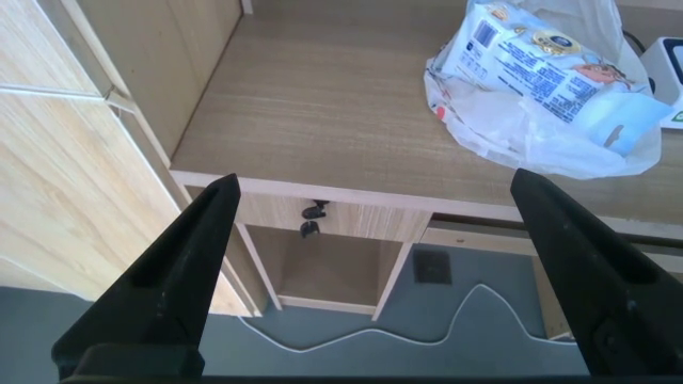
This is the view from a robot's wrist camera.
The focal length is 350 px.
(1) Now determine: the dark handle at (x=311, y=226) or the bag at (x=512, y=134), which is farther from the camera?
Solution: The dark handle.
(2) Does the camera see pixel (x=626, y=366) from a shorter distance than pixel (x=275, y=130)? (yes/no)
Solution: Yes.
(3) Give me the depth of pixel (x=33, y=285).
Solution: 33.7 inches.
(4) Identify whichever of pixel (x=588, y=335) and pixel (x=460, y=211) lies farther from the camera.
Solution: Pixel (x=460, y=211).
